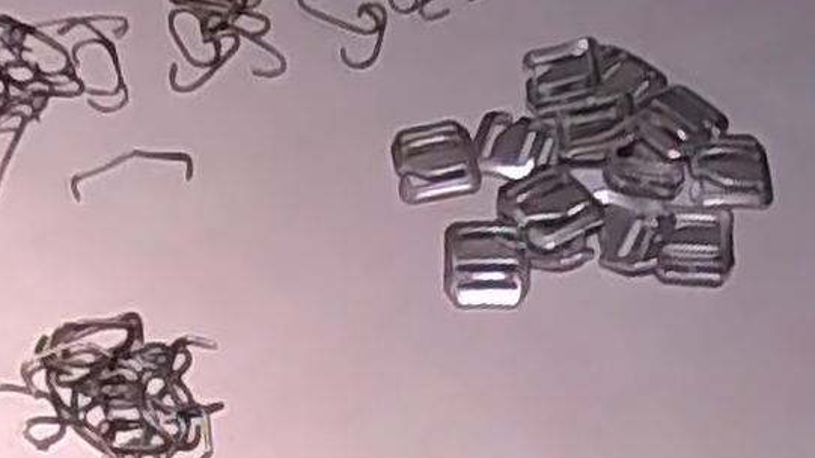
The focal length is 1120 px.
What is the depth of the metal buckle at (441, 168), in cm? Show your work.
Edge pixels: (394, 170), (477, 154)
Real size ≈ 3.2 cm
Size in pixels = √((477 - 394)² + (170 - 154)²) = 85 px
Depth = focal length × real size / size in pixels = 1120 × 3.2 / 85 = 42.2 cm
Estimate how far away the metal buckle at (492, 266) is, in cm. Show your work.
Edge pixels: (487, 222), (488, 310)
Real size ≈ 3.2 cm
Size in pixels = √((488 - 487)² + (310 - 222)²) = 88 px
Depth = focal length × real size / size in pixels = 1120 × 3.2 / 88 = 40.7 cm
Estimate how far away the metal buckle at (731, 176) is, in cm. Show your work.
Edge pixels: (689, 172), (770, 172)
Real size ≈ 3.1 cm
Size in pixels = 770 - 689 = 81 px
Depth = focal length × real size / size in pixels = 1120 × 3.1 / 81 = 42.9 cm
